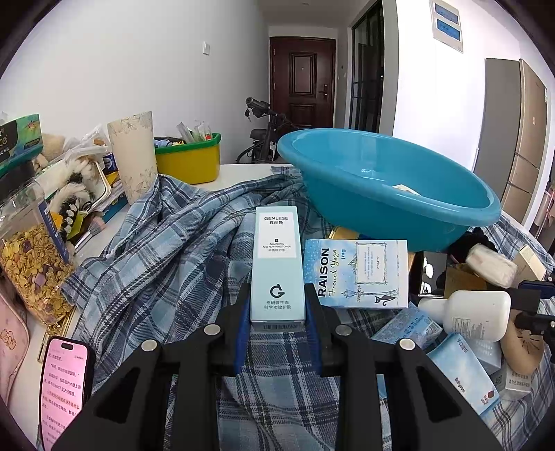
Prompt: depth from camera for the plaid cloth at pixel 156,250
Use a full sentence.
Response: The plaid cloth at pixel 156,250 appears at a camera distance of 0.171 m.

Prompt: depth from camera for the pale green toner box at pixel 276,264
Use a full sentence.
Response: The pale green toner box at pixel 276,264 appears at a camera distance of 0.117 m.

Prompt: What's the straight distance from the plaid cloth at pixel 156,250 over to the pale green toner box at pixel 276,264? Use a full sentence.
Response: The distance of the plaid cloth at pixel 156,250 from the pale green toner box at pixel 276,264 is about 0.121 m.

